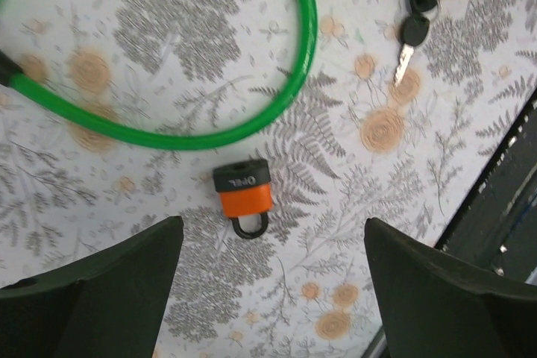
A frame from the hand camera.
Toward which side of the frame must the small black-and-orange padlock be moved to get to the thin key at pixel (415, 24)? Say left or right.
right
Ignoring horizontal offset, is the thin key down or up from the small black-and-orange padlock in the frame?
up
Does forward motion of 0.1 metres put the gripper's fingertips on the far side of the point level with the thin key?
no
